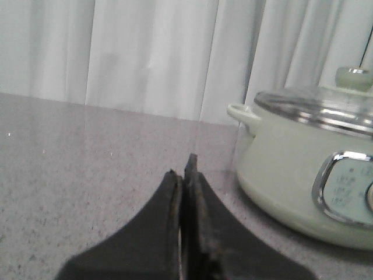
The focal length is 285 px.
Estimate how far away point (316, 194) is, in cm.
30.5
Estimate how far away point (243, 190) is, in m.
0.43
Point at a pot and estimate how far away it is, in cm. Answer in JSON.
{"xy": [309, 175], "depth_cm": 30.9}
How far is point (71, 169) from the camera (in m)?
0.42
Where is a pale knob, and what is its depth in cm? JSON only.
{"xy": [355, 77], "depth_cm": 36.2}
